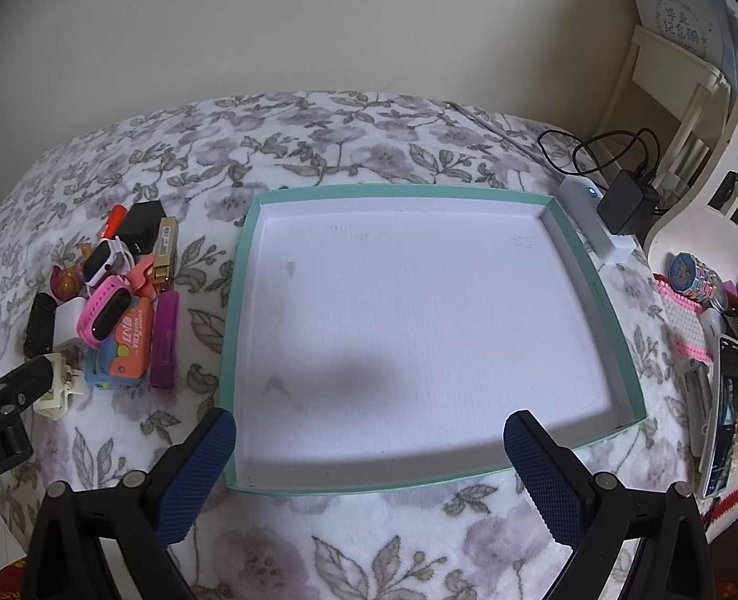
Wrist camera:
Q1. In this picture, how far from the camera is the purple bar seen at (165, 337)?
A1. 21.0 cm.

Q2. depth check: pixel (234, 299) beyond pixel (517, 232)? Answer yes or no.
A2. No.

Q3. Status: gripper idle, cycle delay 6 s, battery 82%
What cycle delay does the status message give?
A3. 6 s

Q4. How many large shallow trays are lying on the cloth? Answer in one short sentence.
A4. There is one large shallow tray on the cloth.

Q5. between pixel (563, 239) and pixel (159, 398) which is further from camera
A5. Pixel (563, 239).

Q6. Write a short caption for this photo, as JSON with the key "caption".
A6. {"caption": "An empty tray on a floral cloth, with a pile of small items to its left"}

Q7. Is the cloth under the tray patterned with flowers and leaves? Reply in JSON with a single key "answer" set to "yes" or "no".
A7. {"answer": "yes"}

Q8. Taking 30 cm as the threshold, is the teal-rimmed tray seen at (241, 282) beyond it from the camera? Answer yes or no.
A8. No.

